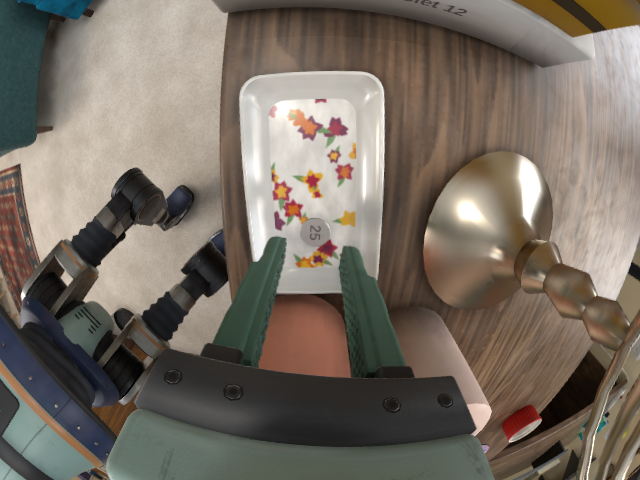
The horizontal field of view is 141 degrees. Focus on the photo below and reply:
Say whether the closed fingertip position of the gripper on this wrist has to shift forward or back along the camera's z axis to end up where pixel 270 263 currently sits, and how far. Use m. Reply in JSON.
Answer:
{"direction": "back", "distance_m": 0.040}

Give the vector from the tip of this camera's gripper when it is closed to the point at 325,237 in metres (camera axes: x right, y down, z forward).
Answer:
(0.009, -0.010, 0.036)

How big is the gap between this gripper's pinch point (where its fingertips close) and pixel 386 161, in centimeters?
9.0

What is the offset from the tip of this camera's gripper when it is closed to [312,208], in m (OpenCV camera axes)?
(-0.001, -0.033, 0.030)

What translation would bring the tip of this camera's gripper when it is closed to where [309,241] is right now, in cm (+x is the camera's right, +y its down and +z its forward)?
(-0.4, -0.7, 3.7)

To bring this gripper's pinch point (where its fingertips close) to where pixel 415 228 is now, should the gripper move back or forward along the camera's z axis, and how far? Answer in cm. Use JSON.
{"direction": "forward", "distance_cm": 3.9}

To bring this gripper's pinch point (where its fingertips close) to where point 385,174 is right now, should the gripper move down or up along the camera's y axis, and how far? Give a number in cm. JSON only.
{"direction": "up", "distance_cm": 5.9}

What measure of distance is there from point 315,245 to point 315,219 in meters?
0.022

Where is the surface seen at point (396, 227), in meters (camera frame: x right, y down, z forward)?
(0.063, -0.010, 0.207)

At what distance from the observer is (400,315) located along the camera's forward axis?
0.740 ft

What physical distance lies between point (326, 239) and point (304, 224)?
21mm

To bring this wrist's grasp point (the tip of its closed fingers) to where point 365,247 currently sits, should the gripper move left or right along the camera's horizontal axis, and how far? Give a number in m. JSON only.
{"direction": "right", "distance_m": 0.041}

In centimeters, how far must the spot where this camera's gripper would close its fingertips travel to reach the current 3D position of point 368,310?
7.2

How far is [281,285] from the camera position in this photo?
0.701 ft

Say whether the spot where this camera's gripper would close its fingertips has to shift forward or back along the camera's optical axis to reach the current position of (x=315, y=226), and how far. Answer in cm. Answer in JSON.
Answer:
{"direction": "forward", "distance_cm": 3.2}

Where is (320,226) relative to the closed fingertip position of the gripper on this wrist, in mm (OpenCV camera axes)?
(5, -19, 32)

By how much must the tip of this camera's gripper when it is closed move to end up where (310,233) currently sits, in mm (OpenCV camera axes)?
(-3, -14, 35)

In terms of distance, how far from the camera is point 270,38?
0.151m

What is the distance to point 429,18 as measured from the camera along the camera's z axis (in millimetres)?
130

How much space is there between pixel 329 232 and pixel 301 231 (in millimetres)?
22
